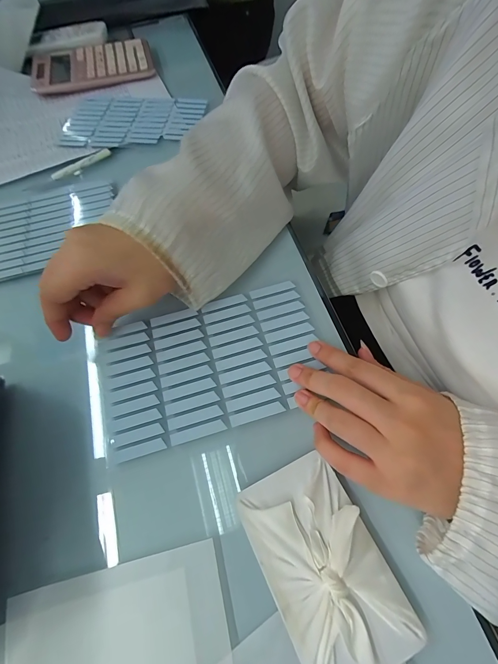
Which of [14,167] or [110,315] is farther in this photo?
[14,167]

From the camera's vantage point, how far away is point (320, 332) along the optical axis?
10.38 inches

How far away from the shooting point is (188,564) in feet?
0.645

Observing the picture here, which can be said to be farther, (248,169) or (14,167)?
(14,167)

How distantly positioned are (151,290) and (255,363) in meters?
0.100

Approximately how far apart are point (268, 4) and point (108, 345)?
1276 mm

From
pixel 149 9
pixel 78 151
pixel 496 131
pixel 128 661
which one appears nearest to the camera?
pixel 496 131

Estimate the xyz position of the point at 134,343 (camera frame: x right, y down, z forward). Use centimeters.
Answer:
(-10.0, 1.0, 27.0)

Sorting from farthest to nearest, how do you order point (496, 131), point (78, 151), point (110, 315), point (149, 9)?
point (149, 9) → point (78, 151) → point (110, 315) → point (496, 131)

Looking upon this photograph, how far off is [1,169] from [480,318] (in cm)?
55.6

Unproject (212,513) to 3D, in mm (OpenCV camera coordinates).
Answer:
(-25, 124, 211)

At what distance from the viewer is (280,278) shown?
0.968 ft

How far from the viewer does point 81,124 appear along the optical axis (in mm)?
421

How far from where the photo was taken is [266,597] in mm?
190

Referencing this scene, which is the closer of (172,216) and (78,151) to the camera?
(172,216)

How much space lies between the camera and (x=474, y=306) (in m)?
0.213

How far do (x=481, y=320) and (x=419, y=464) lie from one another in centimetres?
10.9

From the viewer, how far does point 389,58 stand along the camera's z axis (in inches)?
8.36

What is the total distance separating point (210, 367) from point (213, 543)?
0.402 ft

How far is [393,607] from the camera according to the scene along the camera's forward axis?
178mm

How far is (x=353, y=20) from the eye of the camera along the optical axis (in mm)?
220

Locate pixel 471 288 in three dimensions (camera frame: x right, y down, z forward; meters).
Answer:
(0.153, -0.030, 0.212)
